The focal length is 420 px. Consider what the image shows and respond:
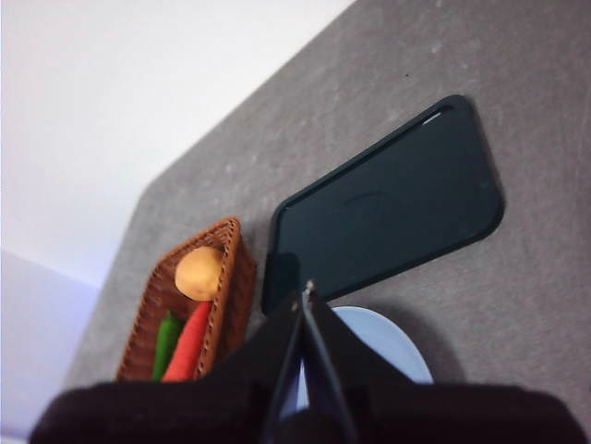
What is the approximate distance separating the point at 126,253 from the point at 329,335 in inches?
36.80

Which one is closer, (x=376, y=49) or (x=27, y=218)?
(x=376, y=49)

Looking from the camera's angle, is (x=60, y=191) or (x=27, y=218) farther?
(x=27, y=218)

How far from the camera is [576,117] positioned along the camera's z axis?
0.303 m

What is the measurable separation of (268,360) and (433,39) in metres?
0.482

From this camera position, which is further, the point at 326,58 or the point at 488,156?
the point at 326,58

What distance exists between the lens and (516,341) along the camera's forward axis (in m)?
0.263

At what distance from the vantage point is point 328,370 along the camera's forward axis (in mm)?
86

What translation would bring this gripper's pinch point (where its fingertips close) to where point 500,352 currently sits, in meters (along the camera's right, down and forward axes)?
(0.125, 0.055, 0.144)

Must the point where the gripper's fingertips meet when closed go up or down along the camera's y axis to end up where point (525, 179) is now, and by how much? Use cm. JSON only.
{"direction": "up", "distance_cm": 6.0}

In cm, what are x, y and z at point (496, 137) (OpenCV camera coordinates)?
(16.0, -6.9, 34.7)

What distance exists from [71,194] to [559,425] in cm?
125.9

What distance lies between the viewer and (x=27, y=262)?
1.117m

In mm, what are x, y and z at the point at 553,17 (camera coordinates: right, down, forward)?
(219, -178, 363)

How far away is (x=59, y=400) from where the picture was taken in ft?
0.184

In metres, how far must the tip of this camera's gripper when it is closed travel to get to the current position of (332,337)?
0.027

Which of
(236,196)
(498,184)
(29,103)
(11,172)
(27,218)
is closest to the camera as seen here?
(498,184)

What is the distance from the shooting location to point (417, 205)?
1.205 ft

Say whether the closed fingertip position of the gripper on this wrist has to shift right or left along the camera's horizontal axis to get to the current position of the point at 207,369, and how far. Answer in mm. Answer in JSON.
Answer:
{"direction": "left", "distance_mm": 89}

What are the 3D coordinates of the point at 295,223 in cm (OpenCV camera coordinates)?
(-0.8, 0.3, 49.4)

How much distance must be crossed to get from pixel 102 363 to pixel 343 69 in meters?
0.638

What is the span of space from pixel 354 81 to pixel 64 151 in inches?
30.34

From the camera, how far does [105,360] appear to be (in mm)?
731

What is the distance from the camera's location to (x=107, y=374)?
69.9 cm

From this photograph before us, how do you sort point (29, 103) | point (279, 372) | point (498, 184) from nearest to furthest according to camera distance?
point (279, 372)
point (498, 184)
point (29, 103)

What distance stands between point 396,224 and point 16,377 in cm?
105.4

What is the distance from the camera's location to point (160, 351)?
49.3 cm
